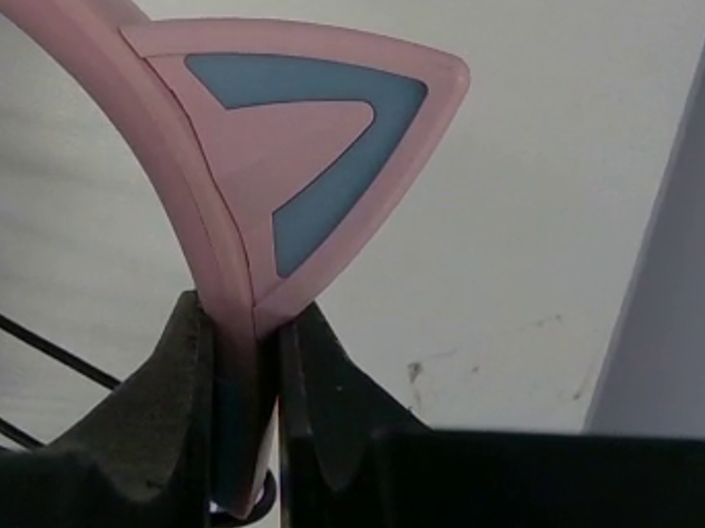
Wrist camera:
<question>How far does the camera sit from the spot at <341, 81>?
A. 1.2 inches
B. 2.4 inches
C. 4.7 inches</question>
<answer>C</answer>
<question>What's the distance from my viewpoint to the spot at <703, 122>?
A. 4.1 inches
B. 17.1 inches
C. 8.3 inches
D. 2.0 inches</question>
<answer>B</answer>
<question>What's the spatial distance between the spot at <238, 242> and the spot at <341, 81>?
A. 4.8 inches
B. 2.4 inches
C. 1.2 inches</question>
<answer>C</answer>
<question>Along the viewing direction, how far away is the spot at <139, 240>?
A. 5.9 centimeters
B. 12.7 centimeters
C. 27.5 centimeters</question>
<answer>C</answer>
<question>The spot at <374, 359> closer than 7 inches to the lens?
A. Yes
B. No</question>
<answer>B</answer>
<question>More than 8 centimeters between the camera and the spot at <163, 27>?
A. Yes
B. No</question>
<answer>A</answer>
